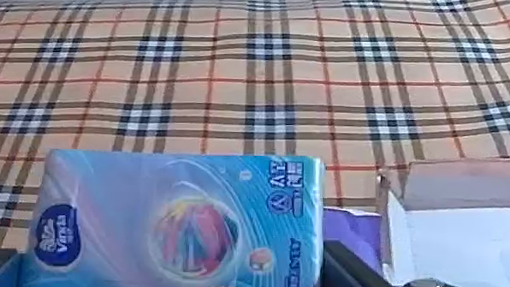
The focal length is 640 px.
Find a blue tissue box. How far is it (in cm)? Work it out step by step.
Location: (155, 260)
Opposite edges: (25, 255), (319, 268)
Apparent size = √((319 − 25)² + (268 − 255)²) = 294 px
True size ≈ 6.2 cm
Distance = focal length × true size ÷ apparent size = 640 × 6.2 ÷ 294 = 13.5 cm
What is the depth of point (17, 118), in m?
0.525
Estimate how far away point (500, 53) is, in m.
0.534
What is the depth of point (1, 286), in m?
0.119
